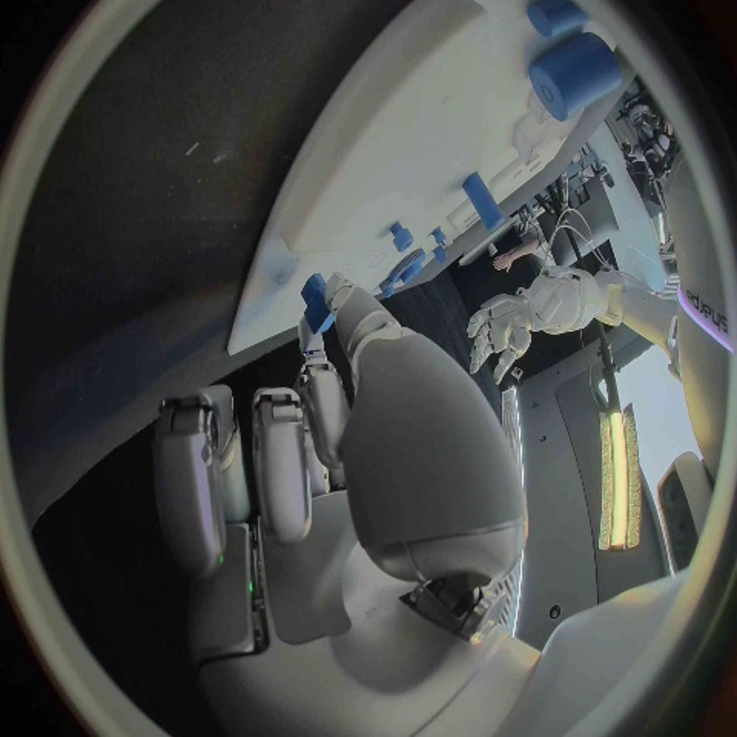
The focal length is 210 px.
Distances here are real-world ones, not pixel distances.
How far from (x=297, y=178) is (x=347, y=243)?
4.5 centimetres

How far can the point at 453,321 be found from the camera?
1.862m

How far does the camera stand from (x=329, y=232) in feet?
0.294

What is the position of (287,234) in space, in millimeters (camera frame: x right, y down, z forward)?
(-33, -47, 80)

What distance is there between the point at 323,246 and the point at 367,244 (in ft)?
0.139

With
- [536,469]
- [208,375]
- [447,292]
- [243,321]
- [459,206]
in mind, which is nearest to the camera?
[243,321]

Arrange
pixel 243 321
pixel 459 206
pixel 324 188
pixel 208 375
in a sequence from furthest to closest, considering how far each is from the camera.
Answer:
pixel 459 206 → pixel 208 375 → pixel 243 321 → pixel 324 188

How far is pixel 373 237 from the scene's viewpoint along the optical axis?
0.123m

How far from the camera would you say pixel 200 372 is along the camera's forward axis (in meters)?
0.150

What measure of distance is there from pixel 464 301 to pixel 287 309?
2588 millimetres

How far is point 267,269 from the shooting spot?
0.345ft

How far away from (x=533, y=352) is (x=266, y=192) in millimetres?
3356

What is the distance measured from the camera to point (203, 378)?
164mm

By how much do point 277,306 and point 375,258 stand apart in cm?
10.5

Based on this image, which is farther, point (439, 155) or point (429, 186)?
point (429, 186)

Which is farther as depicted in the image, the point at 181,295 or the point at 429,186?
the point at 429,186

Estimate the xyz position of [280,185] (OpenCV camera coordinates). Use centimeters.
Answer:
(-3.6, -6.3, 7.1)

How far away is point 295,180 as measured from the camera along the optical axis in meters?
0.069

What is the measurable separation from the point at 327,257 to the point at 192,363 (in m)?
0.124

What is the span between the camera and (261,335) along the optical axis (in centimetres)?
17.4

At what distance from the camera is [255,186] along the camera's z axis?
0.064 meters

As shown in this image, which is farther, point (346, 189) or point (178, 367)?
point (178, 367)

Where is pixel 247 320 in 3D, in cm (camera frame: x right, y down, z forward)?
(-8.4, -2.8, 13.6)
